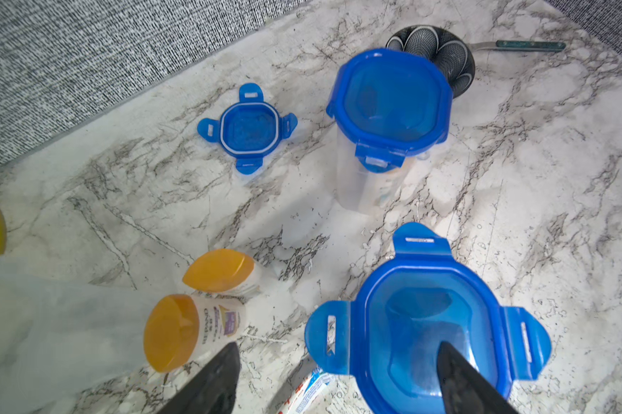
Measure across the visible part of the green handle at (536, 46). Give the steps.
Real size ≈ 11.4 cm
Edges: (495, 45), (565, 47)
Size in the image = sqrt((565 - 495)^2 + (47 - 45)^2) = 70 px
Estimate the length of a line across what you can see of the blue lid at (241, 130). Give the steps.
Real size ≈ 8.1 cm
Edges: (224, 149), (268, 103)
Size in the image = sqrt((268 - 224)^2 + (149 - 103)^2) = 64 px
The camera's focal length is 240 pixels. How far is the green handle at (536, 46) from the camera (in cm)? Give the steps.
Distance from the camera = focal length * real size / size in the image = 240 * 11.4 / 70 = 39.1 cm
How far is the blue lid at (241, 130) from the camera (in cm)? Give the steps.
Distance from the camera = focal length * real size / size in the image = 240 * 8.1 / 64 = 30.4 cm
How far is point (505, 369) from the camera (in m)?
0.12
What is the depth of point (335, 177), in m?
0.30
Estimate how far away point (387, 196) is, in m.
0.24
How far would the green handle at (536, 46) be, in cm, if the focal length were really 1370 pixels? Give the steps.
Distance from the camera = focal length * real size / size in the image = 1370 * 11.4 / 70 = 223.1 cm
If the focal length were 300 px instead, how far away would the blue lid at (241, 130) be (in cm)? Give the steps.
Distance from the camera = focal length * real size / size in the image = 300 * 8.1 / 64 = 38.0 cm
